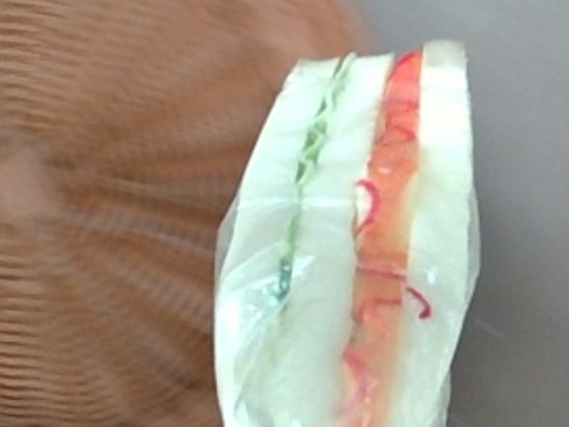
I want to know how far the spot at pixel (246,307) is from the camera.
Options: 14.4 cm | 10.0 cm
14.4 cm
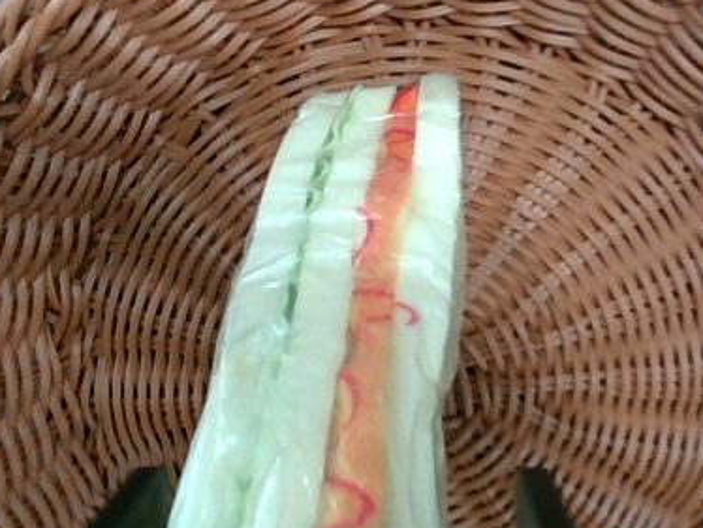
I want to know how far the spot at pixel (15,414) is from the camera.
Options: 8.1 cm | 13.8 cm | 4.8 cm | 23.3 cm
23.3 cm
